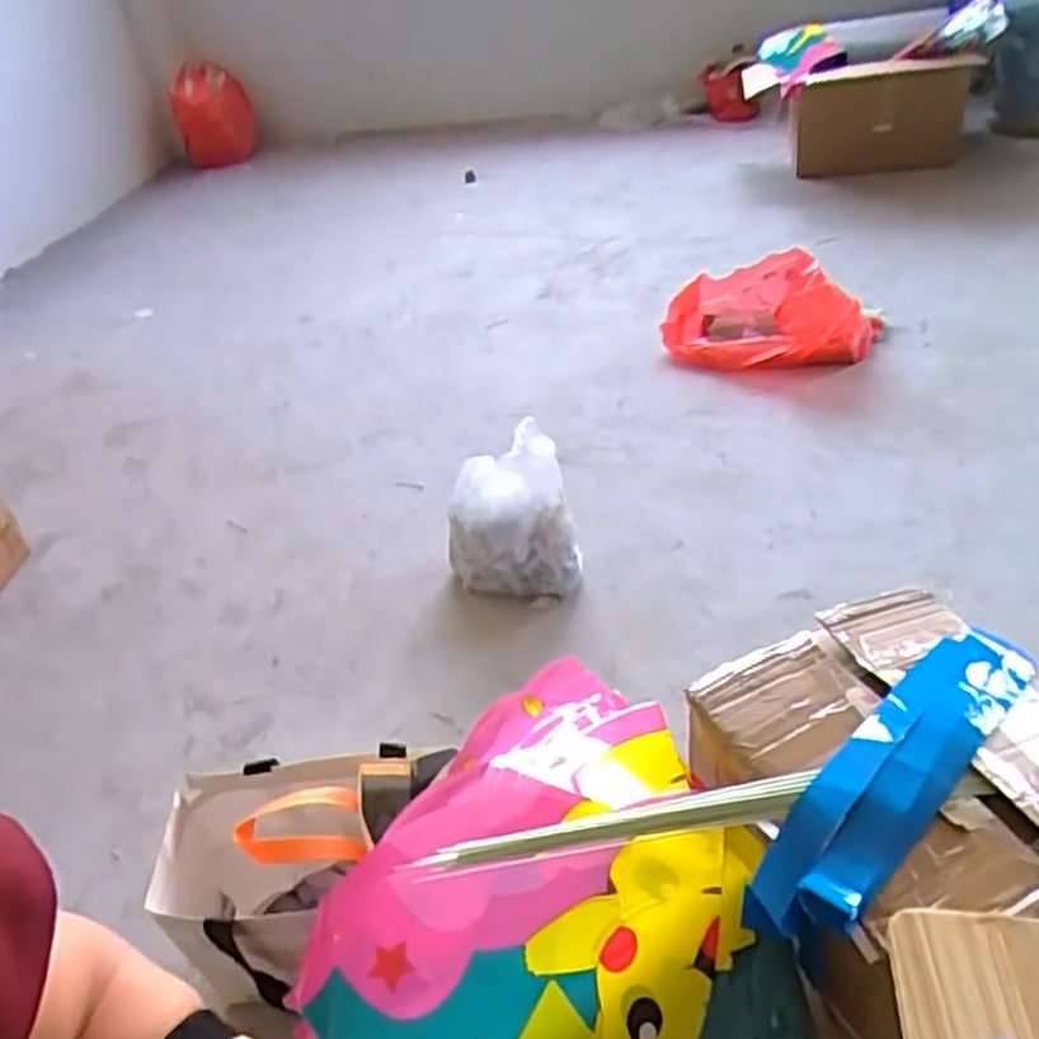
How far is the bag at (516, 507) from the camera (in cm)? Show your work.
Endpoints: (528, 415), (527, 597)
True span ~ 32.6 cm
Span in the image = sqrt((528 - 527)**2 + (597 - 415)**2) = 182 px
Focal length ~ 900 px
Depth = focal length * true span / span in the image = 900 * 32.6 / 182 = 161.2 cm
